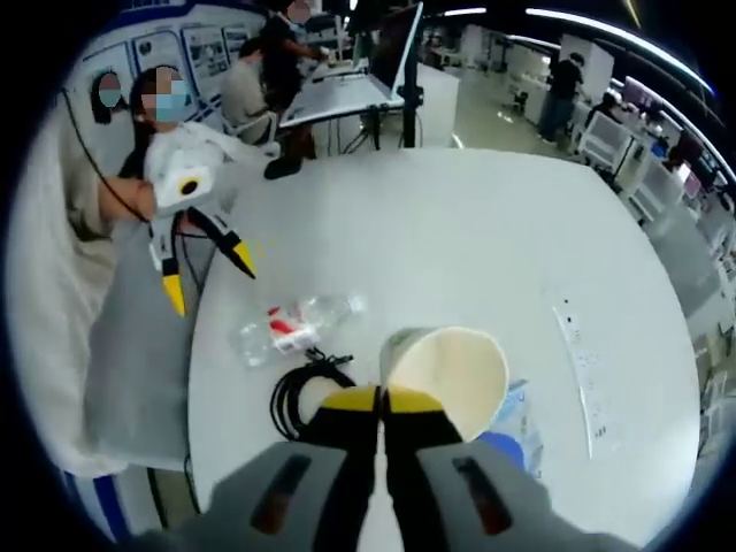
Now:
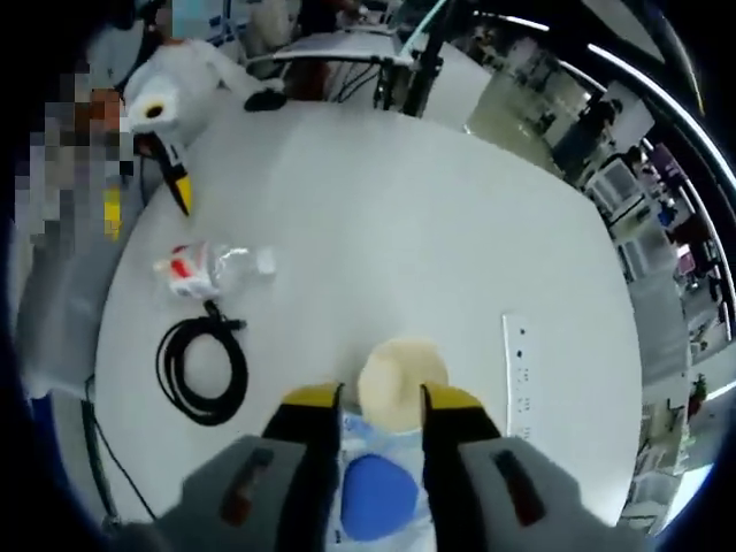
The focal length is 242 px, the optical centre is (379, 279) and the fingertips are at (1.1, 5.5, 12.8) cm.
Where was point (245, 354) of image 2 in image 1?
[356, 382]
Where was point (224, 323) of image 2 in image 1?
[333, 362]
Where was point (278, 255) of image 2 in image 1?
[357, 295]
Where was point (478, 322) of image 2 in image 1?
[529, 304]
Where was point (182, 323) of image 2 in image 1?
[288, 374]
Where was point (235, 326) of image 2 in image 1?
[341, 361]
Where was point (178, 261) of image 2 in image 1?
[277, 322]
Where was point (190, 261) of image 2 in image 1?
[290, 319]
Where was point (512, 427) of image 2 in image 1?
[581, 380]
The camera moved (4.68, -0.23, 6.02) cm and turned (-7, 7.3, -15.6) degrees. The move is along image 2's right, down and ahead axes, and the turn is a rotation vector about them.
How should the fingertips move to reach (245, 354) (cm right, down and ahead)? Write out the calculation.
In image 1: (356, 382)
Lens distortion: too large to triangulate
Depth ~ 21.0 cm
Right of the camera ~ -13.6 cm
Down from the camera ~ 7.7 cm
Offset = (right, down, depth) - fingertips = (-13.6, 7.7, 21.0) - (1.1, 5.5, 12.8) = (-14.7, 2.2, 8.2) cm
Would closing now pinch that exact spot? no
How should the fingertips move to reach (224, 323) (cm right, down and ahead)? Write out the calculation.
In image 1: (333, 362)
Lens distortion: too large to triangulate
Depth ~ 20.4 cm
Right of the camera ~ -15.5 cm
Down from the camera ~ 4.5 cm
Offset = (right, down, depth) - fingertips = (-15.5, 4.5, 20.4) - (1.1, 5.5, 12.8) = (-16.6, -1.0, 7.6) cm
Would closing now pinch that exact spot? no
